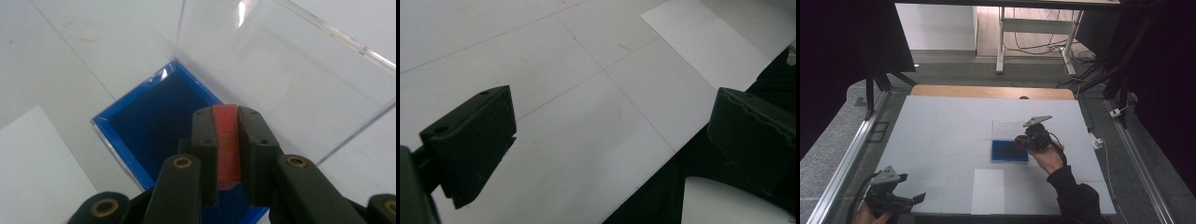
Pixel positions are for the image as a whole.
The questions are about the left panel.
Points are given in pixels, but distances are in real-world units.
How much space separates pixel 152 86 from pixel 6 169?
0.131 metres

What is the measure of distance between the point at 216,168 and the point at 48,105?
0.190 m

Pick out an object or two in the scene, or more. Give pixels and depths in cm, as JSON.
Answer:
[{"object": "shallow blue-lined rectangular case", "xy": [155, 118], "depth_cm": 17.4}]

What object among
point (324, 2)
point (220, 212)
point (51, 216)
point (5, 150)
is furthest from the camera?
point (324, 2)

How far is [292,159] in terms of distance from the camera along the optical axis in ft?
0.233

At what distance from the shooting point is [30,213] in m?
0.167

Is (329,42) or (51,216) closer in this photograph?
(51,216)

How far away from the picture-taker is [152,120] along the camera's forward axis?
173 millimetres

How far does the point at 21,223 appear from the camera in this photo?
164 millimetres

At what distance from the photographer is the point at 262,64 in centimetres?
20.8

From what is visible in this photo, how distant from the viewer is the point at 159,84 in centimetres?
18.7

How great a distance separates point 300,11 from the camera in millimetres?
235

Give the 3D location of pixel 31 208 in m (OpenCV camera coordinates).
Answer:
(-0.120, 0.070, 0.168)

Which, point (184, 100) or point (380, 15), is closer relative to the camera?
point (184, 100)

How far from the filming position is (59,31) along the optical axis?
245 mm

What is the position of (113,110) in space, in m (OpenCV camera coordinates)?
(-0.065, -0.001, 0.178)

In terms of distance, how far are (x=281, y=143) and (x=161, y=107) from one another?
9.7 cm

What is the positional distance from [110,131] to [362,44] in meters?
0.238
